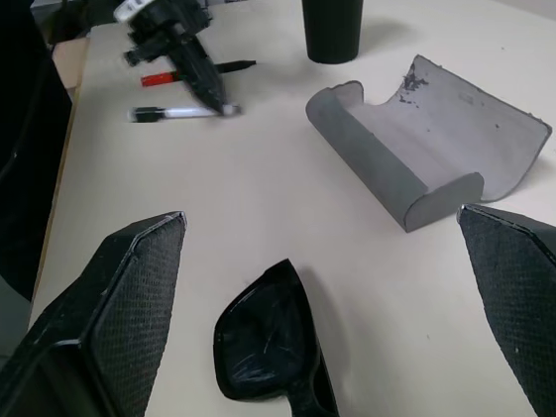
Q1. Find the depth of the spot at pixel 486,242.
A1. ~89 millimeters

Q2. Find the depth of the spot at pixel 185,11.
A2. ~323 millimeters

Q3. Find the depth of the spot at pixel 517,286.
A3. ~77 millimeters

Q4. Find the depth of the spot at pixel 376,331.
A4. ~193 millimeters

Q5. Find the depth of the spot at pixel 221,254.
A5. ~240 millimeters

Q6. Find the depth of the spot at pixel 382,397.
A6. ~168 millimeters

